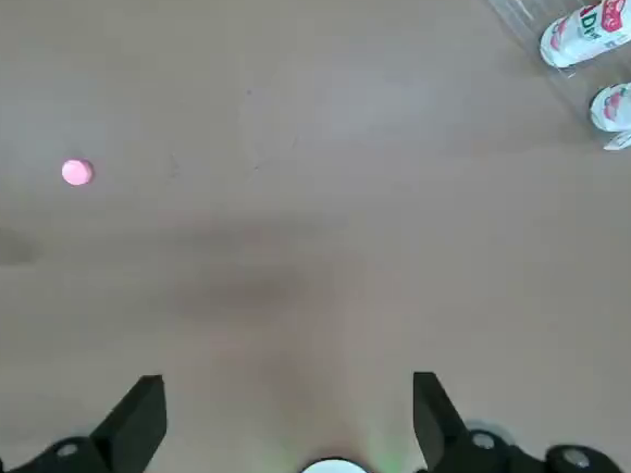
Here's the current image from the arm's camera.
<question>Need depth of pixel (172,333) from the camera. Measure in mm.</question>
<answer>708 mm.</answer>
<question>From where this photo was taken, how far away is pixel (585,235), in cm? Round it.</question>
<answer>65 cm.</answer>
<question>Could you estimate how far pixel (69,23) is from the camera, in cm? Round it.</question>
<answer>The camera is 61 cm from pixel (69,23).</answer>
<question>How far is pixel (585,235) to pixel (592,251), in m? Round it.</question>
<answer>About 0.03 m.</answer>
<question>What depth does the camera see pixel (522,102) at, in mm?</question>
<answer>Roughly 618 mm from the viewpoint.</answer>
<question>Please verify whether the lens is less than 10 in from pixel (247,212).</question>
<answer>nope</answer>
